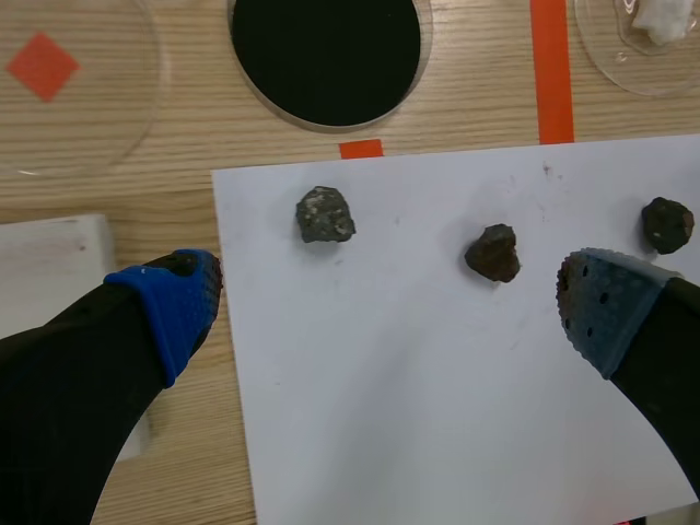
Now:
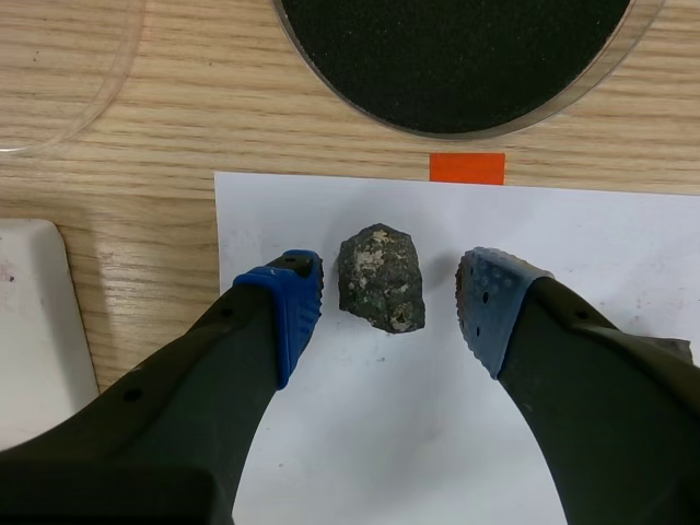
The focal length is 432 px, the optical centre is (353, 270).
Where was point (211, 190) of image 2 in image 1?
[210, 182]
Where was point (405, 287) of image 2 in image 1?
[339, 210]
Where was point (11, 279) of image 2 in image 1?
[82, 248]
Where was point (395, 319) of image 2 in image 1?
[337, 227]
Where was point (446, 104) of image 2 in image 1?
[341, 114]
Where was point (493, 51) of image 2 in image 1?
[360, 85]
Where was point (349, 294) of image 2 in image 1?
[307, 223]
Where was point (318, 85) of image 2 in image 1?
[268, 114]
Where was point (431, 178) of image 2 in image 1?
[342, 158]
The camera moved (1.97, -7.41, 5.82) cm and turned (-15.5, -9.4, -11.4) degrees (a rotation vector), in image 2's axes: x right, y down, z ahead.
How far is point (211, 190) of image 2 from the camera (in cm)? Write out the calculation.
Same point in image 1: (210, 182)
Lens distortion: small
With the camera's turn undone = (210, 182) rotated by (15.5, 9.4, 11.4) degrees = (308, 34)
Shift in y = 34 - 190 = -156 px
Pixels from centre = 34 - 270 = -236 px
Depth = (focal length * move down - pixels from centre * move ahead) / shift = (432 * (-7.41) - (-236) * 5.82) / (-156) = (-3201.12 - (-1373.52)) / (-156) = -1827.6 / (-156) = 11.7 cm
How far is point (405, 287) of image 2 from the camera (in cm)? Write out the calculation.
Same point in image 1: (339, 210)
Lens distortion: small
With the camera's turn undone = (339, 210) rotated by (15.5, 9.4, 11.4) degrees = (438, 88)
Shift in y = 88 - 287 = -199 px
Pixels from centre = 88 - 270 = -182 px
Depth = (focal length * move down - pixels from centre * move ahead) / shift = (432 * (-7.41) - (-182) * 5.82) / (-199) = (-3201.12 - (-1059.24)) / (-199) = -2141.88 / (-199) = 10.8 cm
